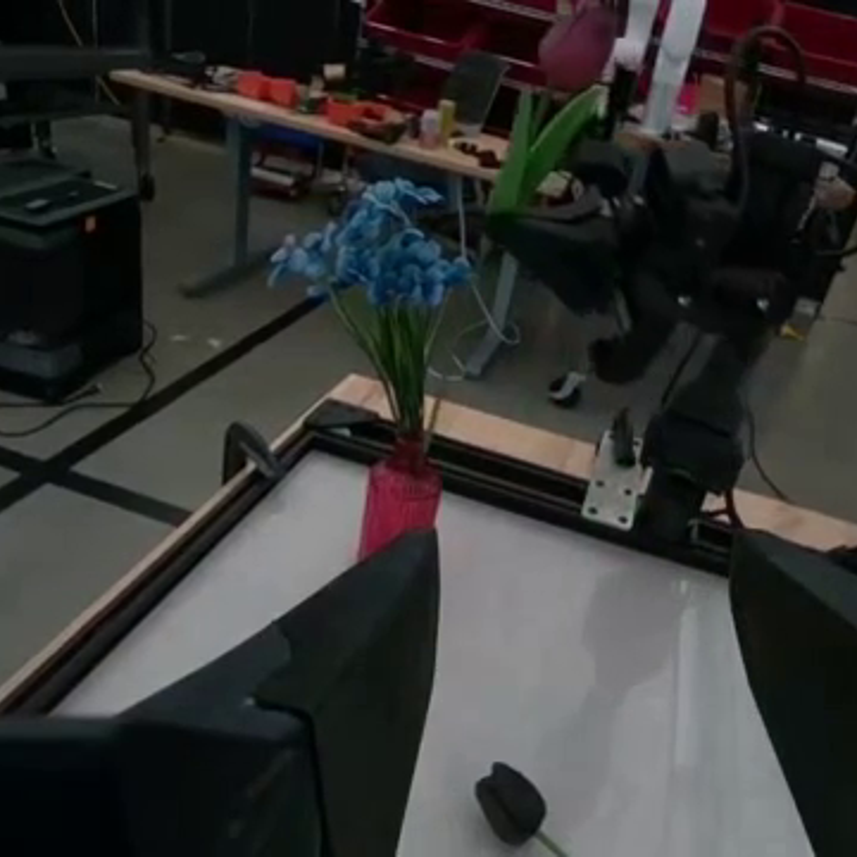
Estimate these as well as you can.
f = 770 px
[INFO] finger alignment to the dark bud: left: 1.9 cm, down: 30.8 cm
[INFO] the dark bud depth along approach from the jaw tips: 26.4 cm
